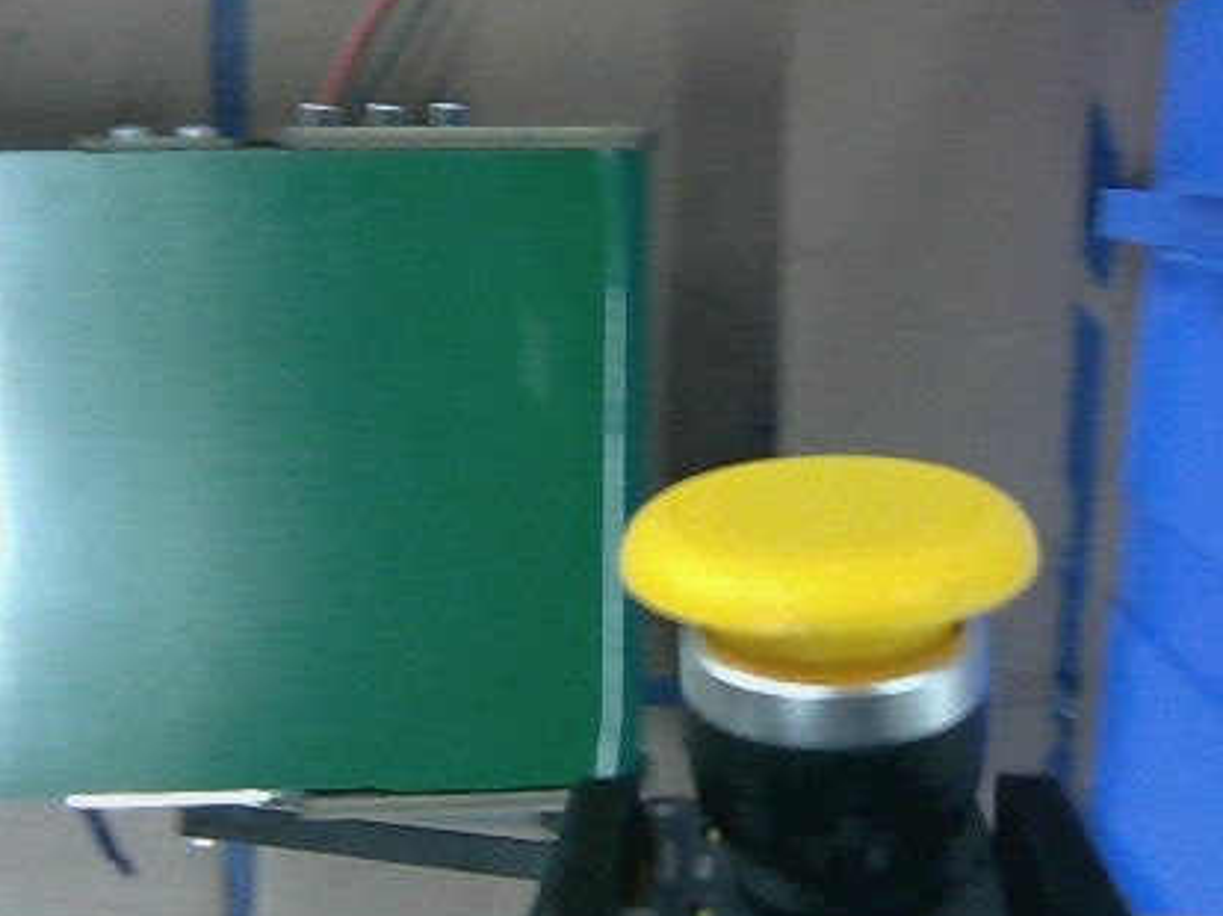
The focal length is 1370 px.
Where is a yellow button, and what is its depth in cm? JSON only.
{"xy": [813, 562], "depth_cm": 12.8}
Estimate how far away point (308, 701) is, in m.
0.32
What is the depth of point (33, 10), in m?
0.36
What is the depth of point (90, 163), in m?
0.30
